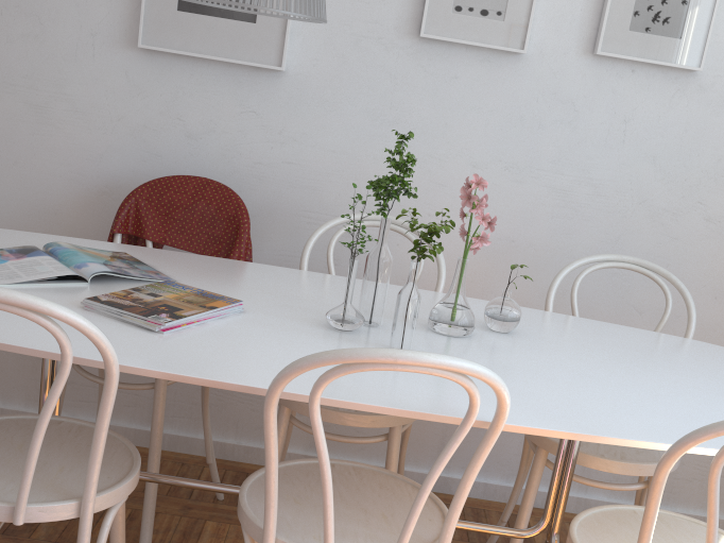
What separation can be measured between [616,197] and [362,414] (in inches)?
45.8

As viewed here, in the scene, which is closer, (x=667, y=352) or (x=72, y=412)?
(x=667, y=352)

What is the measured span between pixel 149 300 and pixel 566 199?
1480mm

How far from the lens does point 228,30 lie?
2.76 metres

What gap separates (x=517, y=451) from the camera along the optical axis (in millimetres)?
3055

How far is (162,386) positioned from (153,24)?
1.07 metres

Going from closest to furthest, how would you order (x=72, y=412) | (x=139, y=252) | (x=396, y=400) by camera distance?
(x=396, y=400)
(x=139, y=252)
(x=72, y=412)

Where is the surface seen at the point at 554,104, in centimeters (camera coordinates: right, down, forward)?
(57, -49, 282)

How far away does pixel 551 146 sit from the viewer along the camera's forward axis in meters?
2.85

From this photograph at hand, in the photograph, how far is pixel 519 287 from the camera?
9.65 ft

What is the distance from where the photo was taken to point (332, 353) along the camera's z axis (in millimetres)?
1371

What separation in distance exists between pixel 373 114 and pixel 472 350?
110 cm

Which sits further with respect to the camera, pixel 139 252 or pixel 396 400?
pixel 139 252

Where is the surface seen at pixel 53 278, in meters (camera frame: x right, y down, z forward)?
(-0.65, 0.02, 1.98)

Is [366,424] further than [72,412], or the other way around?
[72,412]

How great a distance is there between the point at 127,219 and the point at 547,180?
1.25 metres

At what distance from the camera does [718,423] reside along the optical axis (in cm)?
140

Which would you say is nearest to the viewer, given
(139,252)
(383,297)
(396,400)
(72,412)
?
(396,400)

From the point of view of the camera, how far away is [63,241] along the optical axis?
7.69 feet

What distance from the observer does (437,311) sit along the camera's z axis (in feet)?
6.71

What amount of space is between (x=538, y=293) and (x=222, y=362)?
5.04ft

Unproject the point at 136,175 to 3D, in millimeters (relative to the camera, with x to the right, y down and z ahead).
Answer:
(-690, -291, 2899)

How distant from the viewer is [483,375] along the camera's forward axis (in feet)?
4.63
